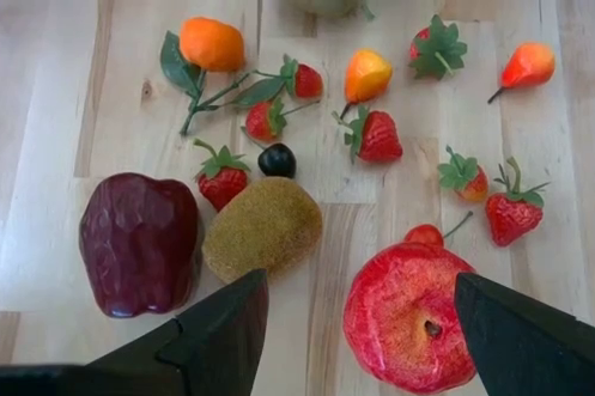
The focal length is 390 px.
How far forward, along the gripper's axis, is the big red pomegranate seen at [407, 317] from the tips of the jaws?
about 60 mm
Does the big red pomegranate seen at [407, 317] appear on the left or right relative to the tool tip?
right
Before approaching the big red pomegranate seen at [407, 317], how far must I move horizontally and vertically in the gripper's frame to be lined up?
right: 27 mm, down: 51 mm
